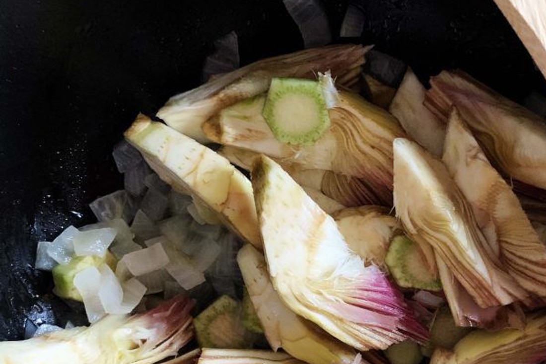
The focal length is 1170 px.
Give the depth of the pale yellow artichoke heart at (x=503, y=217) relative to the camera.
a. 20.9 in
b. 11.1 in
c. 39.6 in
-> b
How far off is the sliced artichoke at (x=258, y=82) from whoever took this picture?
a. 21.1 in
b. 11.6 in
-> b
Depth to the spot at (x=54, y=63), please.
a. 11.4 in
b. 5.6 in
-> a
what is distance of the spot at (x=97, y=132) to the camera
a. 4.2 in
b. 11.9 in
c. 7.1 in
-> b
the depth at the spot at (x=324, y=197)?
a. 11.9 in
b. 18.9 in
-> a
